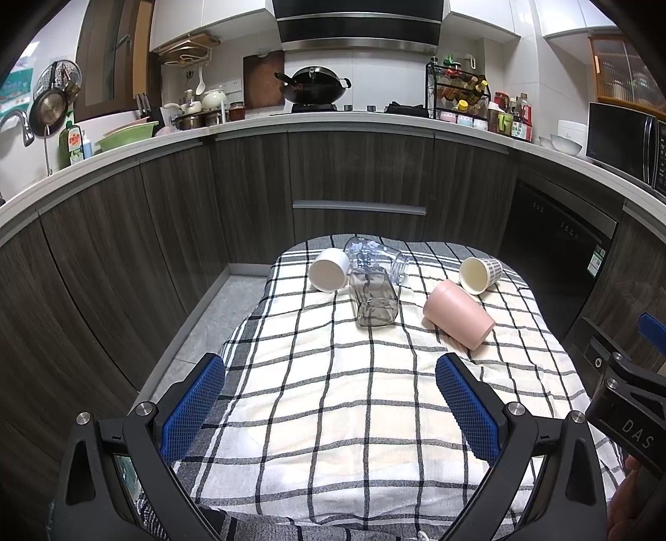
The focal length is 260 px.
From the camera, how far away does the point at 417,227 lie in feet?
3.569

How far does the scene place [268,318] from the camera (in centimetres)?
41.6

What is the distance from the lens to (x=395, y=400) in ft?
0.945

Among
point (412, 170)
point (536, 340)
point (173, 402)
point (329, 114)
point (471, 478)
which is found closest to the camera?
point (173, 402)

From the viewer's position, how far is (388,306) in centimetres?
39.8

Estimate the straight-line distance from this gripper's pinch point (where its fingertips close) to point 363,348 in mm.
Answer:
246

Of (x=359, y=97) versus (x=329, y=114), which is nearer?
(x=329, y=114)

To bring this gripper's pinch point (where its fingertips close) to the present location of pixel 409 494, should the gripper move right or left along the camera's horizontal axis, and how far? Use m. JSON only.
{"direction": "right", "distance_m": 0.083}

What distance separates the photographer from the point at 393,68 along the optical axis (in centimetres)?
107.8

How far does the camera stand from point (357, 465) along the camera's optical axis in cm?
22.0

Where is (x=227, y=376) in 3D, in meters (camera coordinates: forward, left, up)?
(0.316, 0.141, -0.130)

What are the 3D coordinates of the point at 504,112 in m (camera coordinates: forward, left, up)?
(0.832, -0.860, 0.838)

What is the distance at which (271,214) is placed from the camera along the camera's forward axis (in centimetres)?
113.9

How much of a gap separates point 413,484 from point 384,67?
1735 millimetres

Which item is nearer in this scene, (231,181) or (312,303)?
(312,303)

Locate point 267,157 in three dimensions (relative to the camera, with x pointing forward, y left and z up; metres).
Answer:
(0.981, 0.269, 0.535)

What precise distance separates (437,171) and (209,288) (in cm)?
115.8

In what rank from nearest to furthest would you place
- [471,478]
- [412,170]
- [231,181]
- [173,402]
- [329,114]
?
[173,402] < [471,478] < [329,114] < [412,170] < [231,181]

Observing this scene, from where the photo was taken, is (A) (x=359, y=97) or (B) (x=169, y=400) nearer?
(B) (x=169, y=400)

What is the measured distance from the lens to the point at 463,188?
3.097 feet

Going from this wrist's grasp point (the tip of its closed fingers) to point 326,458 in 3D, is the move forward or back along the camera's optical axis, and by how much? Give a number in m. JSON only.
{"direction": "forward", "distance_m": 0.098}

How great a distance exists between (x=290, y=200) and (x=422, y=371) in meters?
0.958

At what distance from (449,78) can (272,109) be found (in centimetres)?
106.6

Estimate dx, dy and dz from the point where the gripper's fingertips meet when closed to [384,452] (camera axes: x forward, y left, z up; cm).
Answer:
(10.0, -6.0, -15.2)

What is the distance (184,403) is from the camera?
7.0 cm

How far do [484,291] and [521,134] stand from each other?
0.908m

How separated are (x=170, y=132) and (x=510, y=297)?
1.613 m
